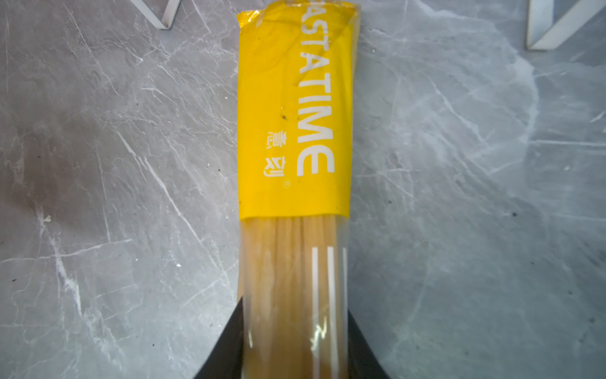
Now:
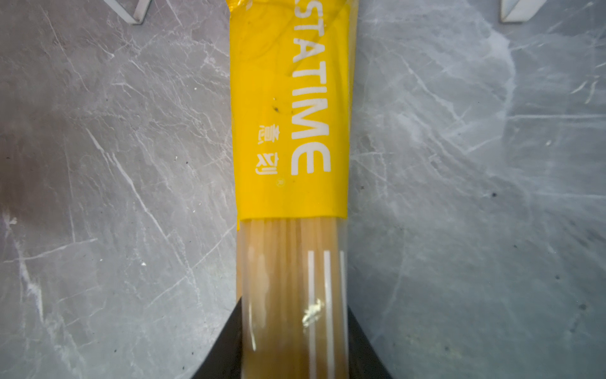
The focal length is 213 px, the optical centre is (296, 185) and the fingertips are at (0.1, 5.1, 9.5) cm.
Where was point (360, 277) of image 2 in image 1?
[387, 286]
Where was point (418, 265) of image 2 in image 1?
[441, 276]
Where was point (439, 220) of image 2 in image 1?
[462, 236]
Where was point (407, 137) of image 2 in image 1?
[433, 156]
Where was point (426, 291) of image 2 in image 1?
[448, 300]
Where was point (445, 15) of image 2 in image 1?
[472, 38]
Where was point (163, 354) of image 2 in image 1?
[199, 349]
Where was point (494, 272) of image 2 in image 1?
[511, 285]
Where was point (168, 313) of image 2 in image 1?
[203, 312]
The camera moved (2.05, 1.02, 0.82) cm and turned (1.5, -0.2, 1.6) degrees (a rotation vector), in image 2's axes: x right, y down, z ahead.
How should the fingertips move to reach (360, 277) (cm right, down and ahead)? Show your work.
Match in image 1: (387, 286)
Lens distortion: small
Corrected for the turn = (387, 286) rotated by (-1.5, 0.2, -1.6) degrees = (392, 290)
Shift in x = 392 - 360 = 32 px
Pixels from centre = 392 - 296 = 96 px
Depth = (focal length * move right - pixels from centre * move ahead) / shift = (213 * 2.05 - 96 * 0.82) / 32 = (436.65 - 78.72) / 32 = 357.93 / 32 = 11.2 cm
Right of the camera: about 3.4 cm
Down from the camera: about 4.5 cm
From the fingertips = (right, down, depth) - fingertips = (3.4, 4.5, 11.2) - (0.1, 5.1, 9.5) = (3.3, -0.6, 1.7) cm
Between the fingers? no
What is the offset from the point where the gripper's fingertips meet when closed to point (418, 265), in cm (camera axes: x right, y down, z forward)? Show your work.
Match in image 1: (441, 276)
Lens distortion: small
Corrected for the turn = (441, 276) rotated by (-1.5, 0.2, -1.6) degrees = (446, 279)
Shift in x = 446 - 418 = 28 px
Pixels from centre = 446 - 296 = 150 px
Depth = (focal length * move right - pixels from centre * move ahead) / shift = (213 * 2.05 - 150 * 0.82) / 28 = (436.65 - 123) / 28 = 313.65 / 28 = 11.2 cm
Right of the camera: about 6.4 cm
Down from the camera: about 3.9 cm
From the fingertips = (right, down, depth) - fingertips = (6.4, 3.9, 11.2) - (0.1, 5.1, 9.5) = (6.3, -1.2, 1.7) cm
Between the fingers? no
